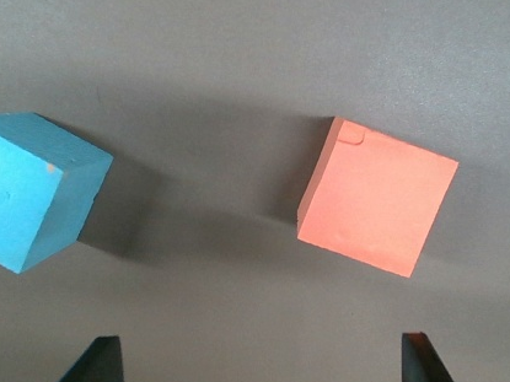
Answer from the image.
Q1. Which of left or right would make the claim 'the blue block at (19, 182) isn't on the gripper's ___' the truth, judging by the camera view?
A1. right

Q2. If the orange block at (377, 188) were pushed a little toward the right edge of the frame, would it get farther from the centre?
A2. yes

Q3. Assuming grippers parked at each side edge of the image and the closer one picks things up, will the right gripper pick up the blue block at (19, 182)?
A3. no

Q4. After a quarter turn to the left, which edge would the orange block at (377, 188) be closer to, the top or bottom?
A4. top

